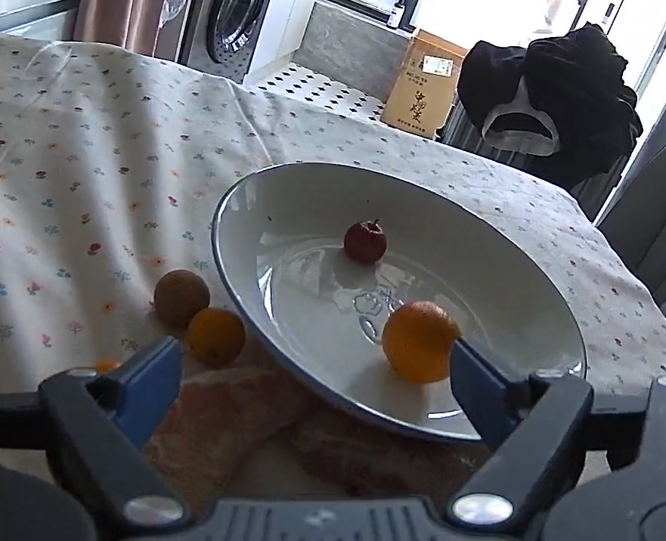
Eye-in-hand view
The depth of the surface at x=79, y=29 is 105 cm.
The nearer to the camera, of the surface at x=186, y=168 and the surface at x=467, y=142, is the surface at x=186, y=168.
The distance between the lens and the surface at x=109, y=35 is 111 cm.
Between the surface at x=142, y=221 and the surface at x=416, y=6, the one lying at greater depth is the surface at x=416, y=6.
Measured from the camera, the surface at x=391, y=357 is 27 cm away.
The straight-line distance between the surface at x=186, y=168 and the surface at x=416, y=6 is 255 cm.
